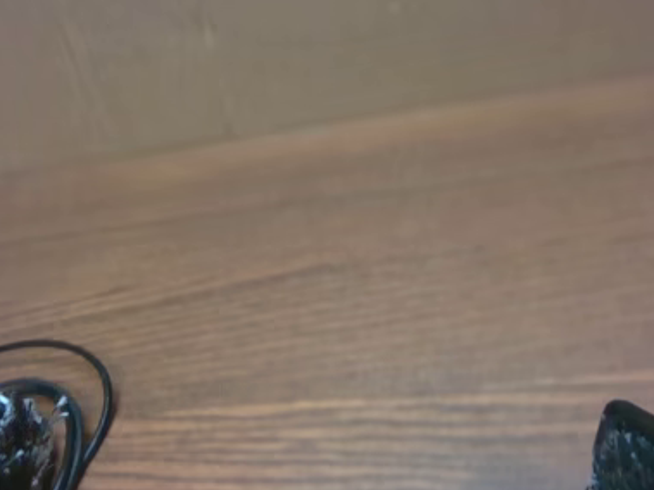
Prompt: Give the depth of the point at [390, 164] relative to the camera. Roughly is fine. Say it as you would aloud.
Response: five hundred millimetres

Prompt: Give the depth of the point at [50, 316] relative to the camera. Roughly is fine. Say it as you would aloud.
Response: four hundred eleven millimetres

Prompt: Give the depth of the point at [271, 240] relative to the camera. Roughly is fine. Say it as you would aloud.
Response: four hundred thirty-seven millimetres

